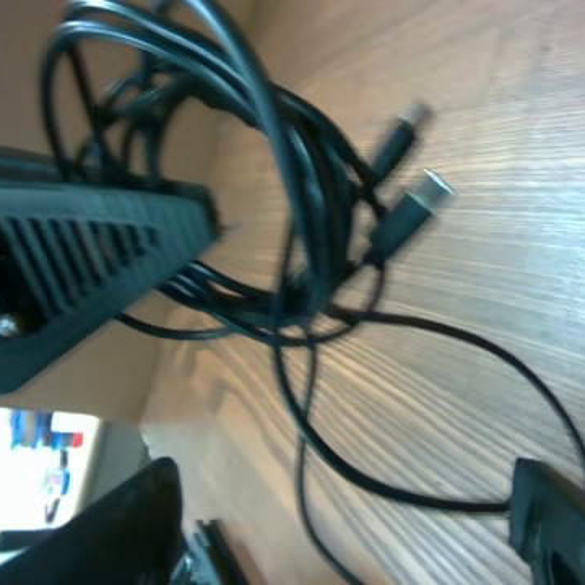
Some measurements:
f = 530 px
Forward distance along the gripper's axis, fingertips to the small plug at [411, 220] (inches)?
~1.8 in.
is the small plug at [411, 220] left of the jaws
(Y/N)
N.
